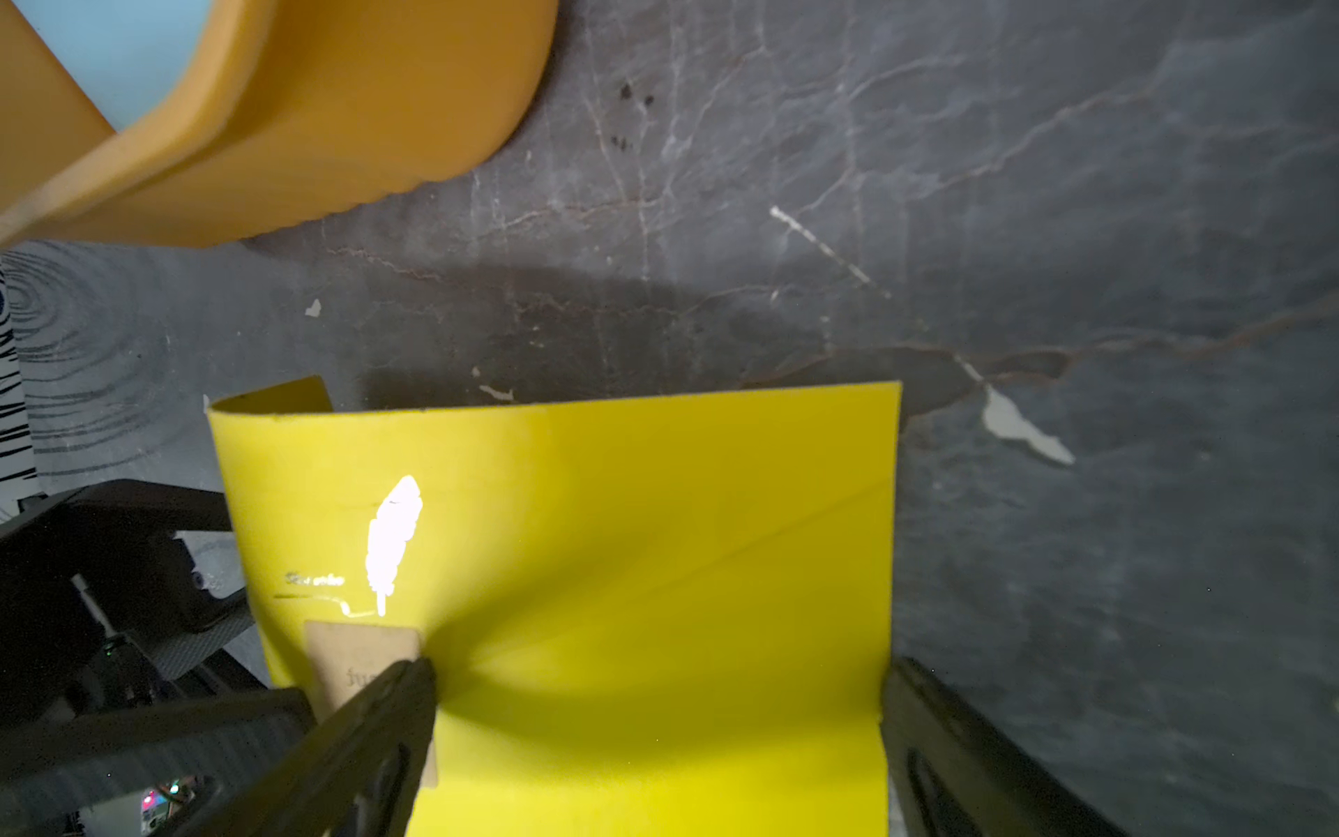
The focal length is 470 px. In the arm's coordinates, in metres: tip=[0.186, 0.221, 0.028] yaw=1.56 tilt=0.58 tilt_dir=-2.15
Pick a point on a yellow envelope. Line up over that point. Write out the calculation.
Yellow envelope: at (634, 570)
Going straight down, the gripper lands at: (659, 683)
Gap right in the image: about -0.005 m
Gap up in the image: about 0.022 m
Image right, in the arm's axes = (cos(yaw), sin(yaw)) = (cos(1.56), sin(1.56)) = (0.011, 1.000)
Image up, in the arm's axes = (-sin(yaw), cos(yaw)) = (-1.000, 0.011)
Move = gap right * image right + gap up * image up = -0.005 * (0.011, 1.000) + 0.022 * (-1.000, 0.011) = (-0.022, -0.005) m
New position = tip + move = (0.186, 0.221) + (-0.022, -0.005) = (0.164, 0.216) m
Length of the move = sqrt((-0.022)^2 + (-0.005)^2) = 0.023 m
Already lined up (within 0.02 m)? 0.023 >= 0.02, so no
